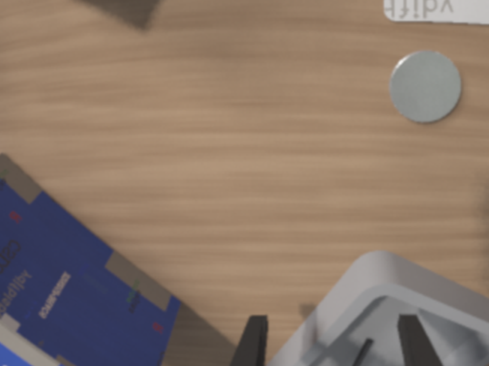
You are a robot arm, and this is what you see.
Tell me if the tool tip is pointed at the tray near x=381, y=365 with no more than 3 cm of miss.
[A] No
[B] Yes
[A] No
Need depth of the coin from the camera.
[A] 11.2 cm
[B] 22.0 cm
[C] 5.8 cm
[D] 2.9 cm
[A] 11.2 cm
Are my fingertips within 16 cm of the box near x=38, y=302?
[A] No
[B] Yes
[B] Yes
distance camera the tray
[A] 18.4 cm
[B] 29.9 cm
[A] 18.4 cm
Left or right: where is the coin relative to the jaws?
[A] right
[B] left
[A] right
